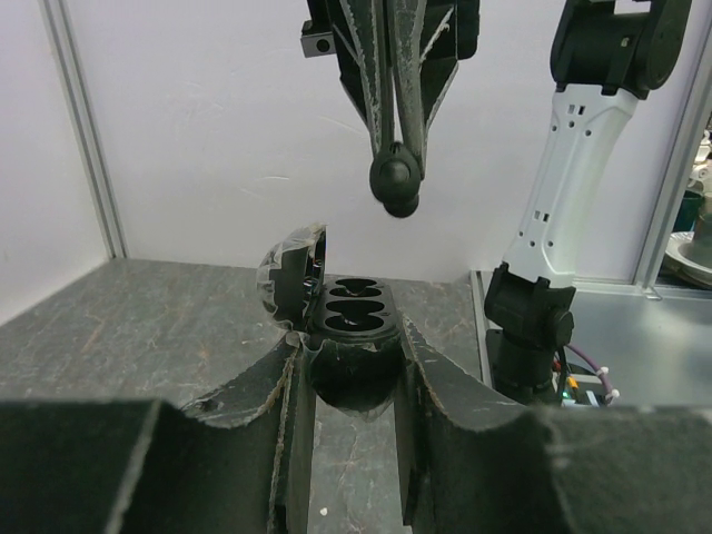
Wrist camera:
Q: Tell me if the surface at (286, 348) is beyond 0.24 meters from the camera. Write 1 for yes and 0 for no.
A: 0
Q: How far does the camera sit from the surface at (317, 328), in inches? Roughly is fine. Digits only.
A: 5
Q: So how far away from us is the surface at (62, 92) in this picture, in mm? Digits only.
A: 763
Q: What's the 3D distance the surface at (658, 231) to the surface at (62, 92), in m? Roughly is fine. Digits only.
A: 1.05
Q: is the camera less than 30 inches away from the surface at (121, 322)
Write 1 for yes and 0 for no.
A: 1
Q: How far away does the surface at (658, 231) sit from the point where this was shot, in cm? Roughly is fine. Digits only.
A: 72
